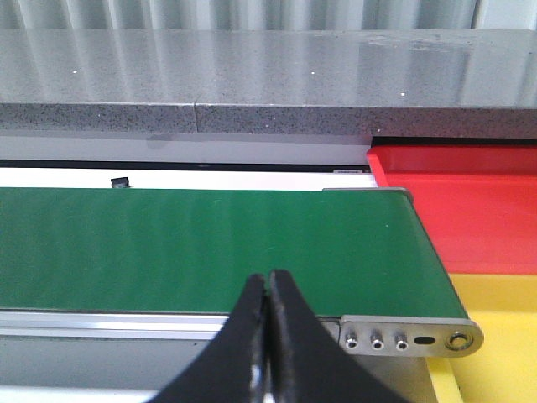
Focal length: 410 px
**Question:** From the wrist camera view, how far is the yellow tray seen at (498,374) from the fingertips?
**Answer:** Distance is 9.6 inches.

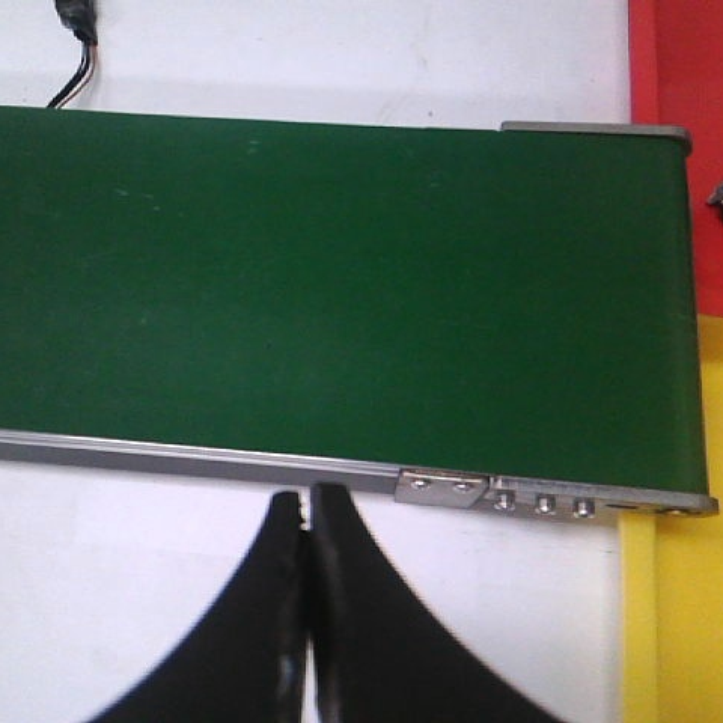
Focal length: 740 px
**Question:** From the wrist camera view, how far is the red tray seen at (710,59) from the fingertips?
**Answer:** Distance is 16.3 inches.

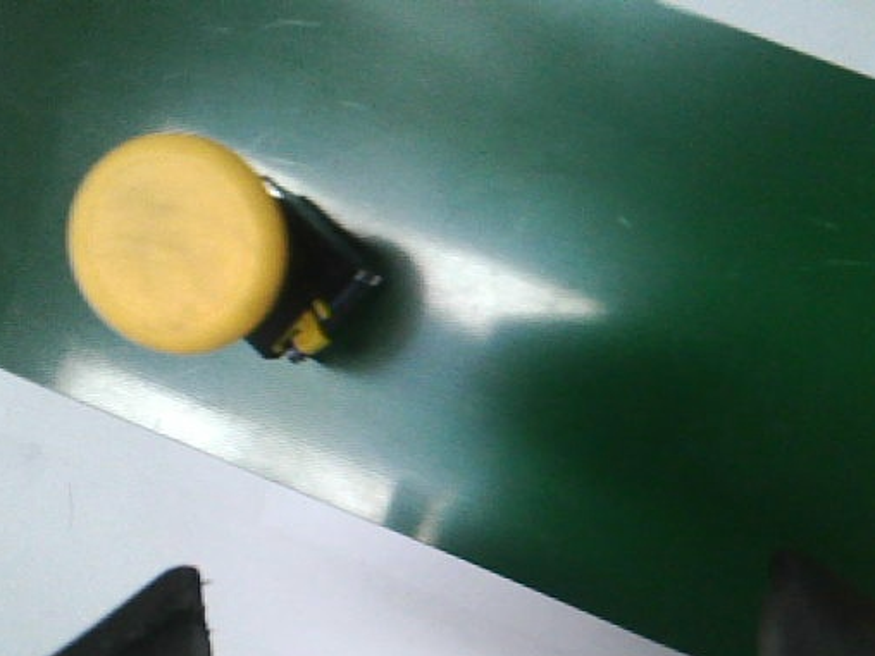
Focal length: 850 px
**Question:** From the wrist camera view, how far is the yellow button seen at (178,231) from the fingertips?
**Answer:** Distance is 3.6 inches.

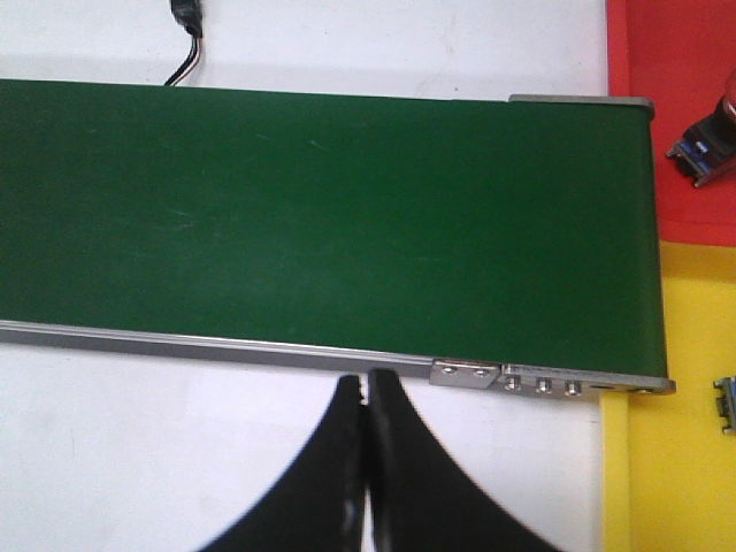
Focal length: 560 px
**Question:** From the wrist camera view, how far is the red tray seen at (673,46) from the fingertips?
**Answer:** Distance is 16.3 inches.

